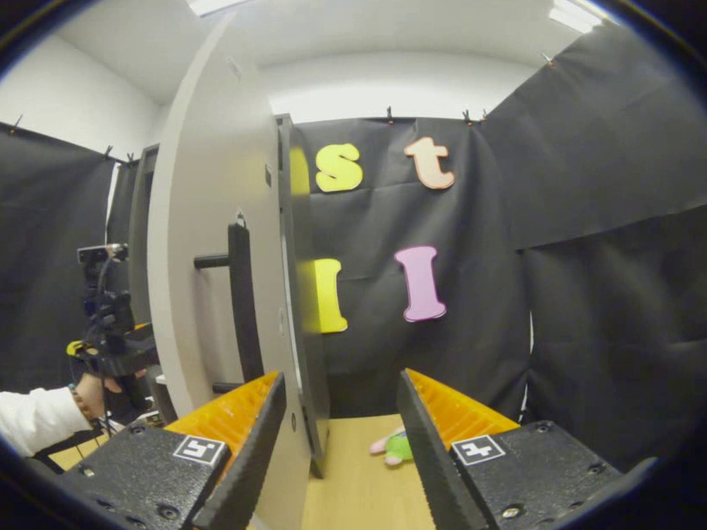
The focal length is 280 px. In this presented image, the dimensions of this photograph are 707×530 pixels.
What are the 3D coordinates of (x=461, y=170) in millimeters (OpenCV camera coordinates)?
(451, -442, 1017)

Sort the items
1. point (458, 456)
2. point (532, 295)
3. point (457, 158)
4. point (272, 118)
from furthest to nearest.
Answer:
point (457, 158), point (532, 295), point (272, 118), point (458, 456)

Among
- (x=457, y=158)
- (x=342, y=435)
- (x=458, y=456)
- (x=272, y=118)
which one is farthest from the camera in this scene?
(x=457, y=158)

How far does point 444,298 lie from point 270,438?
962 millimetres

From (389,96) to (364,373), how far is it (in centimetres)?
161.1

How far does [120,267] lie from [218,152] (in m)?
1.199

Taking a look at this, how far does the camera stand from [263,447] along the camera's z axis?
0.277 ft

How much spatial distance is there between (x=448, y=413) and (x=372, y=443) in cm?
82.2

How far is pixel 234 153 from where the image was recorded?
10.25 inches

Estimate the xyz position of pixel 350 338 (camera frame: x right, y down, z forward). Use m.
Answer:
(-0.008, 0.316, 1.016)

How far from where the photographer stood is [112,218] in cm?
98.6

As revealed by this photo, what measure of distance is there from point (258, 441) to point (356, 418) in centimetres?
100.7

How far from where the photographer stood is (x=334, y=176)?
1.113 m

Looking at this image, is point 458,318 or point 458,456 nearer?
point 458,456

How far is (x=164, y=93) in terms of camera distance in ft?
4.309

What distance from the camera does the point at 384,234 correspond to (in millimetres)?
1055

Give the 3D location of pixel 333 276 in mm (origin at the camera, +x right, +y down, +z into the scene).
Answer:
(-76, 49, 1062)

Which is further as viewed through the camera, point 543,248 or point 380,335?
point 380,335

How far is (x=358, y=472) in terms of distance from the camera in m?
0.539

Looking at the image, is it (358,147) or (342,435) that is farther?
(358,147)

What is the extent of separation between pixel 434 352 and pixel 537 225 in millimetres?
654

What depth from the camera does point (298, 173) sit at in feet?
1.910

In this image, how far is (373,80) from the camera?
1321 millimetres
